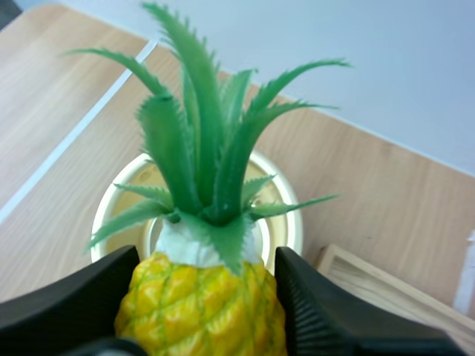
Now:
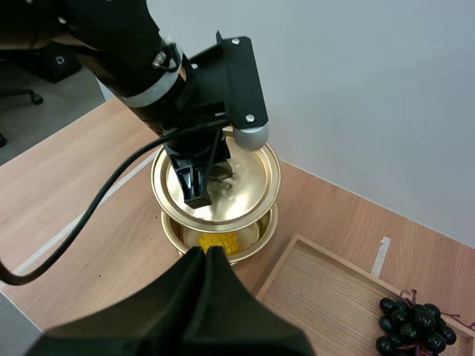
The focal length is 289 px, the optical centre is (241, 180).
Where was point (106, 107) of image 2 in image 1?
[14, 30]
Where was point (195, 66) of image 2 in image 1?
out of view
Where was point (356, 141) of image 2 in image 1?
[454, 68]
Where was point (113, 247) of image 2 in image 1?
[41, 281]
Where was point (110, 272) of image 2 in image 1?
hidden
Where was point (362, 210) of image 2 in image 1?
[435, 183]
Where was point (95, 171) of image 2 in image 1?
[5, 149]
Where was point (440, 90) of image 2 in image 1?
out of view
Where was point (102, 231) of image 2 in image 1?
[22, 254]
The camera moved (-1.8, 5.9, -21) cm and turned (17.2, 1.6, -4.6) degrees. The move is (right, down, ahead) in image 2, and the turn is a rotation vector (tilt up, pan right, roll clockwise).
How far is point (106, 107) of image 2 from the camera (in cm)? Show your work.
Match in image 1: (14, 30)
Lens distortion: small
Without the rotation = (14, 30) rotated by (-17.2, -1.6, 4.6) degrees = (35, 110)
Shift in x = 35 - 106 = -71 px
Pixels from centre = 35 - 241 = -206 px
Depth = (focal length * move right - pixels from centre * move ahead) / shift = (289 * (-1.8) - (-206) * (-21)) / (-71) = (-520.2 - 4326) / (-71) = -4846.2 / (-71) = 68.3 cm
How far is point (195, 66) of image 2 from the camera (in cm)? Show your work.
Match in image 1: out of view, so can't triangulate
Estimated depth ≈ 27.2 cm
